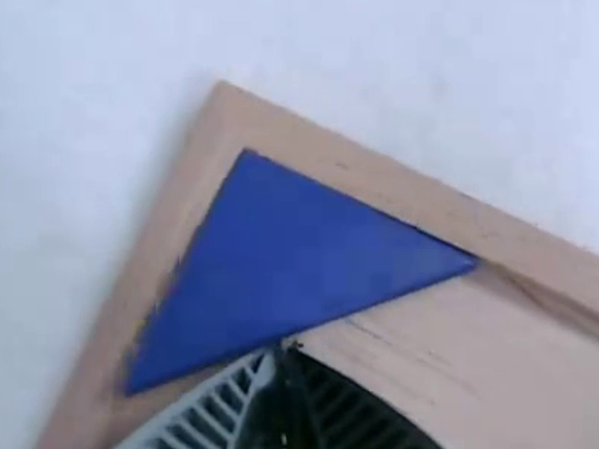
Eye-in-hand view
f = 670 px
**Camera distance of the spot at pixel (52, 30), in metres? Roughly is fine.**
0.13 m.

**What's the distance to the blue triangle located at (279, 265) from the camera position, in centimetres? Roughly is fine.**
12 cm.

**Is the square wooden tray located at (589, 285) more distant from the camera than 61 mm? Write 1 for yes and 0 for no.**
1

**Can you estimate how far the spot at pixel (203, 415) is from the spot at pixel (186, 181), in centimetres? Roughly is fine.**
4 cm.

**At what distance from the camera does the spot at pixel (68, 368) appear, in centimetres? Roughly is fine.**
12 cm.

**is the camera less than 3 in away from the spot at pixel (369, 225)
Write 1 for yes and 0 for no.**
0

